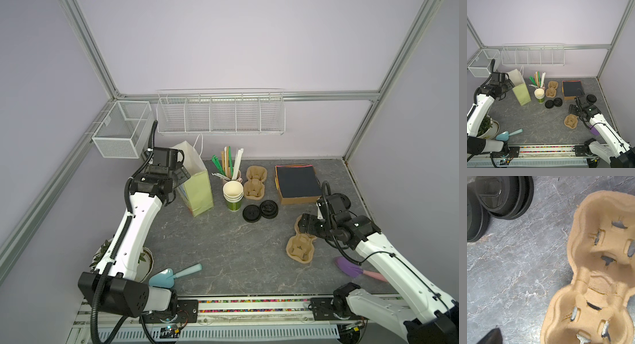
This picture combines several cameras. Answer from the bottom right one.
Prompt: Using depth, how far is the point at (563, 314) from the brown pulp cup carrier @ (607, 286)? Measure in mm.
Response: roughly 71 mm

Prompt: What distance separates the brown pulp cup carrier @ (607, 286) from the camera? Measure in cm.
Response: roughly 18.4 cm

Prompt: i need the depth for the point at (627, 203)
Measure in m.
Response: roughly 0.167 m

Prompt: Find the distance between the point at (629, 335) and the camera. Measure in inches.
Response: roughly 7.0 in

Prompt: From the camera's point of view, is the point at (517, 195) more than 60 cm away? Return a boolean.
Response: false

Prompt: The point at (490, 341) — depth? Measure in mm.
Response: roughly 99 mm

